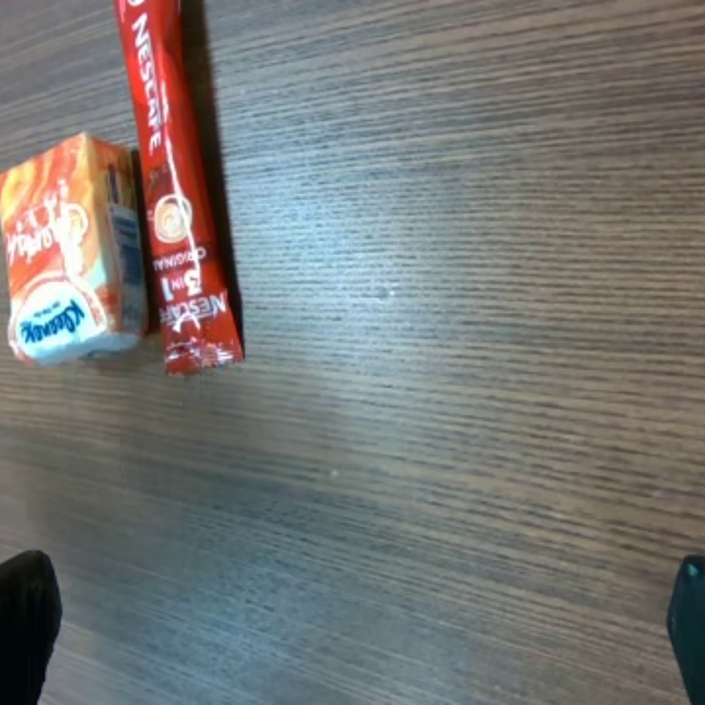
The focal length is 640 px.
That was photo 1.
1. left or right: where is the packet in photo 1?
Left
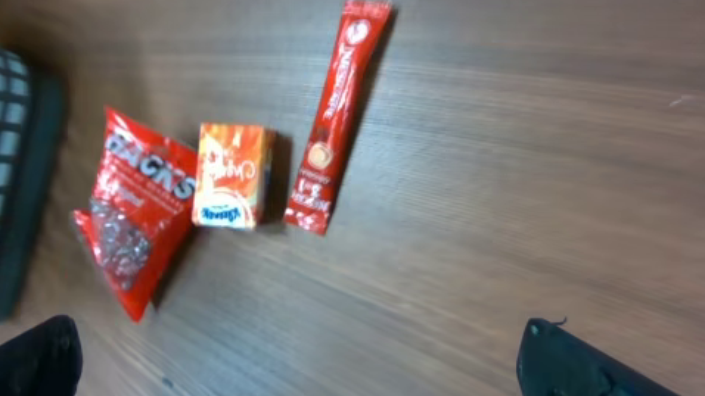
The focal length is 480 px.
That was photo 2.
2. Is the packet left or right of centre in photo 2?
Left
